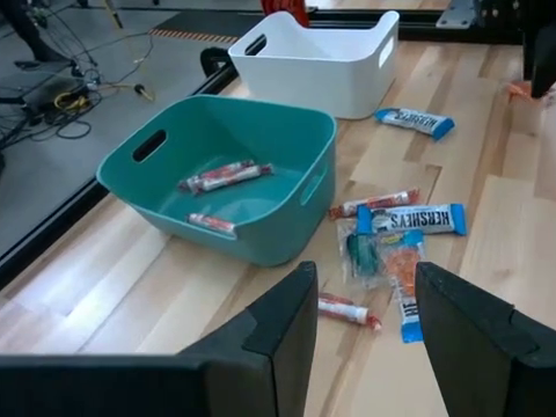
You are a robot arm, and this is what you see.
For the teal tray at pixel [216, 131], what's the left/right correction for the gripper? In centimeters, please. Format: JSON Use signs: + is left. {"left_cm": 14}
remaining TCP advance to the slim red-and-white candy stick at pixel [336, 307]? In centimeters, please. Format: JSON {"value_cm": 15}
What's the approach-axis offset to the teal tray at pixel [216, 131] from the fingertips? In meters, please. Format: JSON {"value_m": 0.33}
